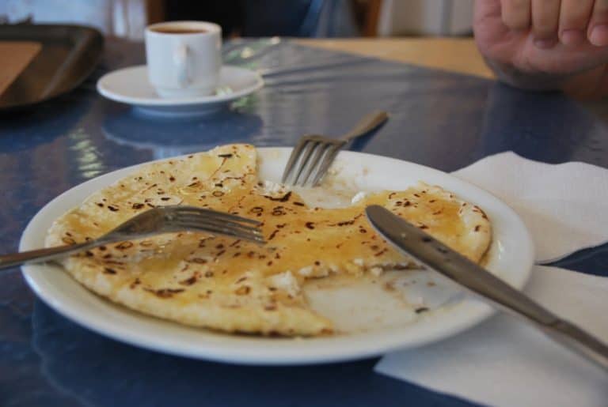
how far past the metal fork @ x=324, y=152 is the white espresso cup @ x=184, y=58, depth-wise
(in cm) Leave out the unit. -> 12.6
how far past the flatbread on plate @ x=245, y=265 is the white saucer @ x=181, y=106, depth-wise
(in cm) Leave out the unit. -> 25.7
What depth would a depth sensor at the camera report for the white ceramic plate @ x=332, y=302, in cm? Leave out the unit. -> 43.0
